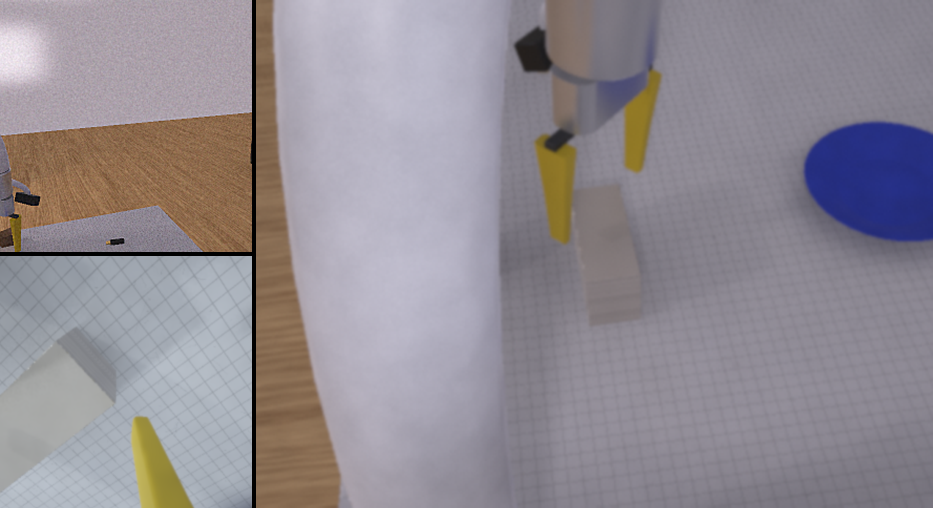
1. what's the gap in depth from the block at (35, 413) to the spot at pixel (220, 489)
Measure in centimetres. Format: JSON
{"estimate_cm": 9.2}
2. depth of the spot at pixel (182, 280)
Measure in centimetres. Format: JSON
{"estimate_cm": 15.1}
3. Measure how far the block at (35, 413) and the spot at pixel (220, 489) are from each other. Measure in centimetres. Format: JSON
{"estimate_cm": 17.3}
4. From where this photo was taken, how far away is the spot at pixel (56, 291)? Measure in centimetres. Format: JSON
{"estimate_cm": 14.8}
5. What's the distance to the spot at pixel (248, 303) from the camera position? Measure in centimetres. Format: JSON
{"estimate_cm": 15.7}
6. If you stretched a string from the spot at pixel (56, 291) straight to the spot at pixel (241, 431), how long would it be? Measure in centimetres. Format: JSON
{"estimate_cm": 16.7}
